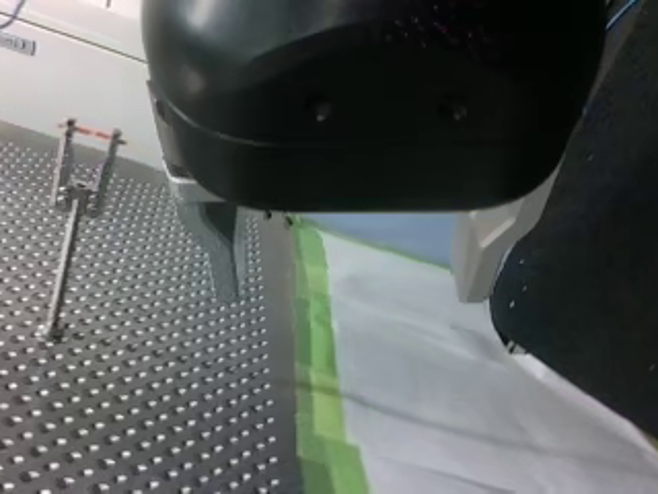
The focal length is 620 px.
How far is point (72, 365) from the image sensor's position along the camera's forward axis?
1.448ft

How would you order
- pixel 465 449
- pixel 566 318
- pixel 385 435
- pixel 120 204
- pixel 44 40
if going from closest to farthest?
pixel 385 435 → pixel 465 449 → pixel 120 204 → pixel 566 318 → pixel 44 40

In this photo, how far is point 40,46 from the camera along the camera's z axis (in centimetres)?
116.3

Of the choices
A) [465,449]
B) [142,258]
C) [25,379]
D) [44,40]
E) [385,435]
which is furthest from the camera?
[44,40]

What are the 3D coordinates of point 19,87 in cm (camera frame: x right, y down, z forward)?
(-59.1, -30.4, 118.3)

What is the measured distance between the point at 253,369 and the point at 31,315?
0.18m

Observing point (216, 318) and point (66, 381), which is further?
point (216, 318)

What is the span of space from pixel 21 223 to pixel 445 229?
66.7 cm

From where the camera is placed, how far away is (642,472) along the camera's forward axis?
2.048ft

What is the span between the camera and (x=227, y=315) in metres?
0.58

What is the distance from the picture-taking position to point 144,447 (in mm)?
400

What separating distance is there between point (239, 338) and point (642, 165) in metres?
0.48

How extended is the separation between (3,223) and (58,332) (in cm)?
16.8

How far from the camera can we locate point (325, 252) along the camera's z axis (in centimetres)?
79.8

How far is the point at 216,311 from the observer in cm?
57.7

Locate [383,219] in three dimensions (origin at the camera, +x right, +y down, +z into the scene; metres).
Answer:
(0.088, -0.045, 1.021)

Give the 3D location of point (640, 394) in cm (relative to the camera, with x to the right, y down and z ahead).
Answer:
(35.1, 16.6, 72.0)

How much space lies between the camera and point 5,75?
1.17 m

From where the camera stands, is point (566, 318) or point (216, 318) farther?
point (566, 318)

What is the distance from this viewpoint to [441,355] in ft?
2.30

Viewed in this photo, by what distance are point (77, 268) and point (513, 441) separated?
434 millimetres

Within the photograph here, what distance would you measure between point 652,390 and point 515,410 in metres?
0.17

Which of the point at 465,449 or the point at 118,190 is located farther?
the point at 118,190
